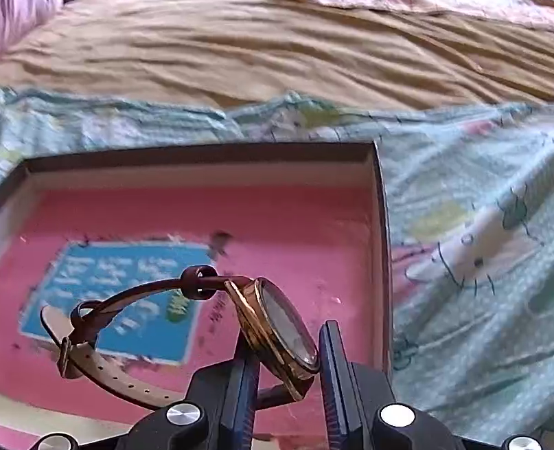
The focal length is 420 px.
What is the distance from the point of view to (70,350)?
5.09 inches

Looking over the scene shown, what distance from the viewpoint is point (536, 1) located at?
23.94 inches

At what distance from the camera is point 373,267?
9.36 inches

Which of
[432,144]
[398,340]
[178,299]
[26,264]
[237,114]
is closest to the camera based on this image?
[398,340]

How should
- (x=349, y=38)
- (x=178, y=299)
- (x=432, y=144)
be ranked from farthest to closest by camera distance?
(x=349, y=38) > (x=432, y=144) > (x=178, y=299)

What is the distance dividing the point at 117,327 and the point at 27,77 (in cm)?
61.9

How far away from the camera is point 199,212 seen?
0.290m

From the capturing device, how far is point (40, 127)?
0.453 m

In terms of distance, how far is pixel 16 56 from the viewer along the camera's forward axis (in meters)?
0.762

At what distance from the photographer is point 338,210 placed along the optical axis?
10.84 inches

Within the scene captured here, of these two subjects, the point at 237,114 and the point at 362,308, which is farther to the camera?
the point at 237,114

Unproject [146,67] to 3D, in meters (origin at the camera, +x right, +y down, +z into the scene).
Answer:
(-0.180, -0.216, 0.532)

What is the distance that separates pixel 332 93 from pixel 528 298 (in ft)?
0.929

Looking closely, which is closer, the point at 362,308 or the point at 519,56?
the point at 362,308

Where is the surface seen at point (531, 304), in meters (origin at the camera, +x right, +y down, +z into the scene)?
(0.136, 0.042, 0.193)

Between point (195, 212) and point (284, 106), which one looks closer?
point (195, 212)

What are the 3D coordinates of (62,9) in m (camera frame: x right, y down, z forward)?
(-0.676, -0.676, 1.073)

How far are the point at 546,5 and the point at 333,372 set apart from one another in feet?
2.737

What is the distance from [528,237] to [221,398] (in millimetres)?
222

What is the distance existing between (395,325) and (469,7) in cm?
60.8

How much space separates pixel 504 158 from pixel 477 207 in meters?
0.067

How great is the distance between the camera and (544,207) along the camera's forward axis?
0.796ft

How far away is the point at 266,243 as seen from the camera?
26.2cm
